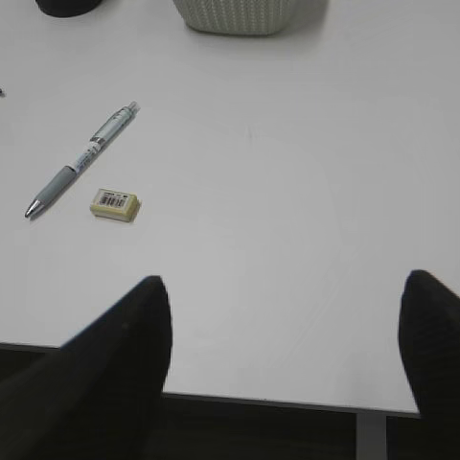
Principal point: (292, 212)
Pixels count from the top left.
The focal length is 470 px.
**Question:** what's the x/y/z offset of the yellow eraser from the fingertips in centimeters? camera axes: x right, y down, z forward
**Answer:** (-14.5, -3.1, 26.4)

